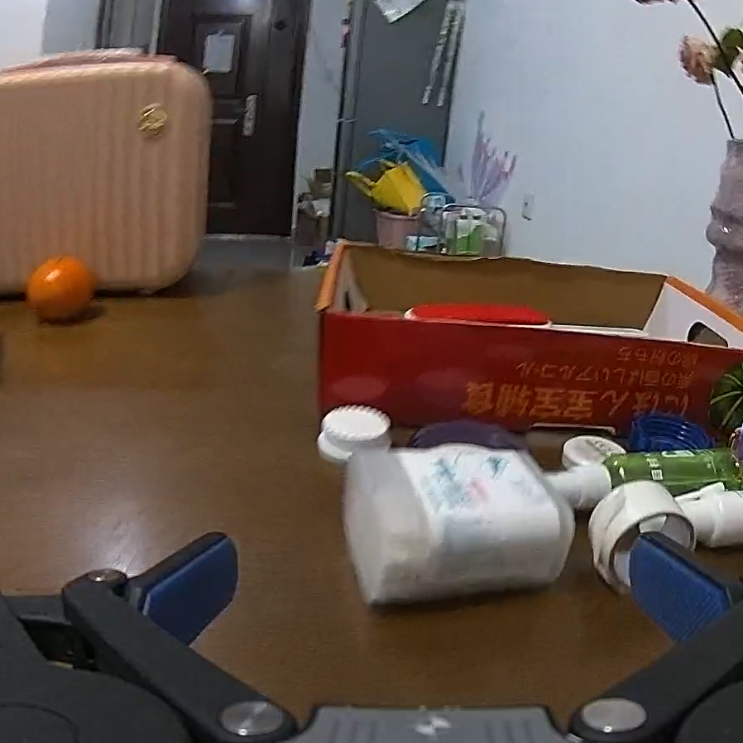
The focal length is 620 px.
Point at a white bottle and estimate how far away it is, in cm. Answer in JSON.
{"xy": [445, 521], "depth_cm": 22.9}
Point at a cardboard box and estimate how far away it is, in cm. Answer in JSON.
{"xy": [629, 346], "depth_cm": 37.6}
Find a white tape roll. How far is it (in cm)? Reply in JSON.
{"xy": [638, 506], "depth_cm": 25.2}
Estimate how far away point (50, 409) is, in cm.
35.0
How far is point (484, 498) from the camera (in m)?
0.244
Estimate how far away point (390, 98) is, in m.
2.968
